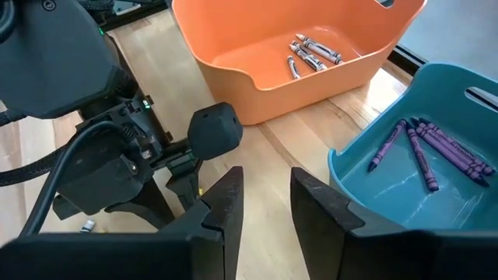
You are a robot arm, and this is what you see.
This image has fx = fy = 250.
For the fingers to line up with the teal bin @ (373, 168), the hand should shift 13.5 cm to the right.
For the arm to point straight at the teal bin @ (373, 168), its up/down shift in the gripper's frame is 7.8 cm down.
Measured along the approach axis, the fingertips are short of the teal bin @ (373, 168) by 16.4 cm.
